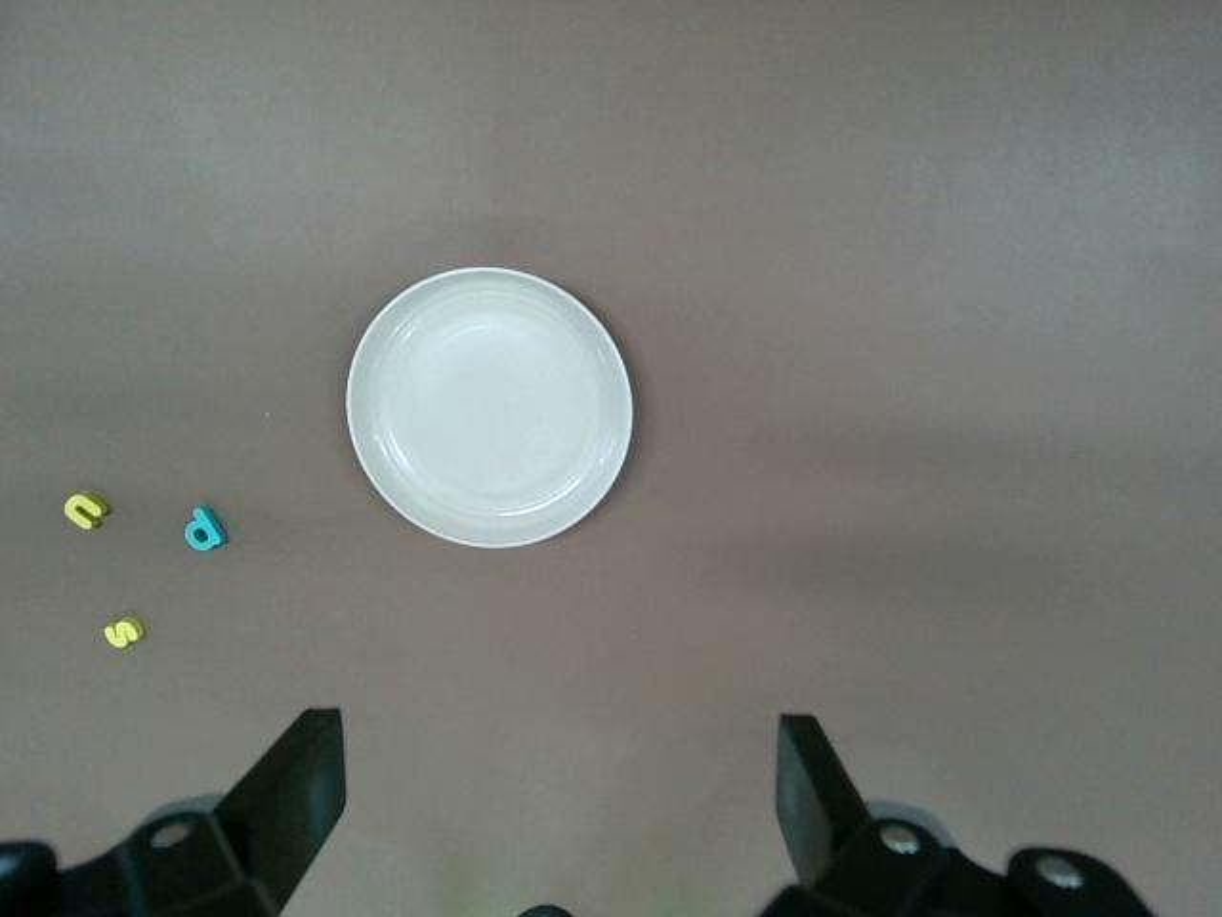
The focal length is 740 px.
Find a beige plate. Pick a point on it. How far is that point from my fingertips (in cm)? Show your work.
Where the fingertips would meet: pixel (567, 730), depth ≈ 16.4 cm
Beige plate: pixel (489, 404), depth ≈ 53.5 cm
Ahead = object depth - fingertip depth = 53.5 - 16.4 = 37.1 cm
Right of the fingertips ≈ -8.0 cm
Down from the fingertips ≈ -10.1 cm
Distance = √(ahead² + right² + down²) = √(37.1² + (-8.0)² + (-10.1)²) = 39.3 cm
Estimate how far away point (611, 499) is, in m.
0.557
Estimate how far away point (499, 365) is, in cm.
52.7
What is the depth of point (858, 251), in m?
0.509
